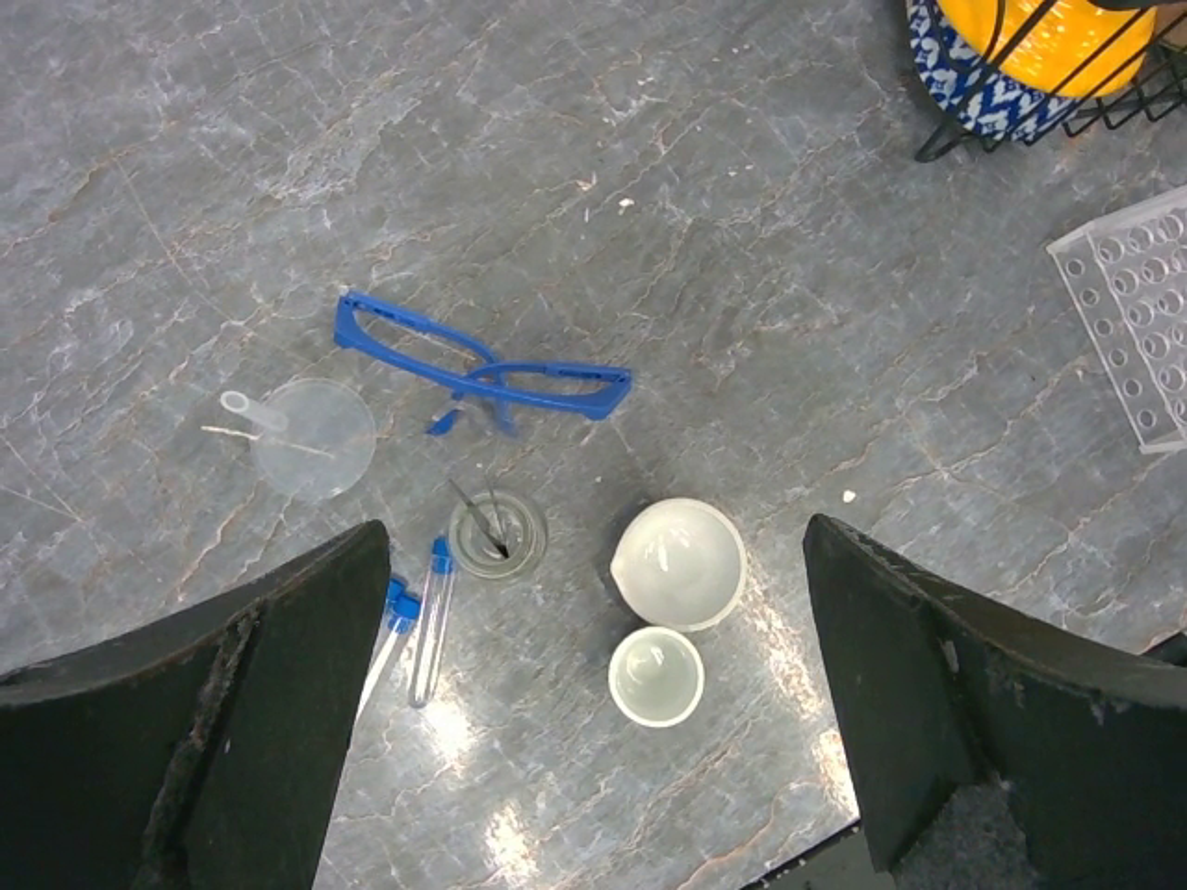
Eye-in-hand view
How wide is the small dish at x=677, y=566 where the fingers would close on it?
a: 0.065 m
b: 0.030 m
a
